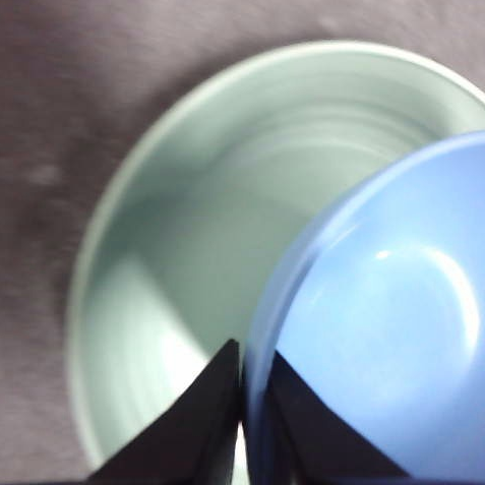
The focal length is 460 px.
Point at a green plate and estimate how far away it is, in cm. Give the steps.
Location: (203, 205)
Opposite edges: (67, 341), (418, 56)
Size in the image = √((418 − 67)² + (341 − 56)²) = 452 px
Real size ≈ 15.9 cm
Distance from the camera = focal length × real size / size in the image = 460 × 15.9 / 452 = 16.2 cm
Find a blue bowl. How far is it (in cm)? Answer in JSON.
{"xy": [416, 302], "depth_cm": 15.4}
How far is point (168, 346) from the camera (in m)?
0.169
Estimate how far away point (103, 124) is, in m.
0.167
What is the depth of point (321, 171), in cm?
18.6
